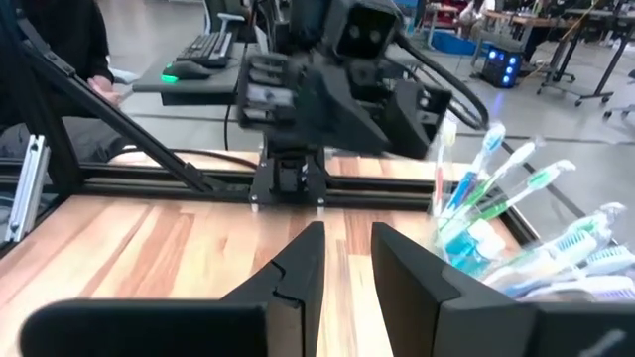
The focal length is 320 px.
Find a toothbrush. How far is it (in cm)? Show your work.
Position in the image: (494, 135)
Edges: (446, 209), (502, 125)
Size in the image = √((502 - 446)² + (209 - 125)²) = 101 px
Real size ≈ 13.3 cm
Depth = focal length × real size / size in the image = 320 × 13.3 / 101 = 42.1 cm
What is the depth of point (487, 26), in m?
4.591
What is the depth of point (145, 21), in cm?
488.9
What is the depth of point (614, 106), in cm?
377.7
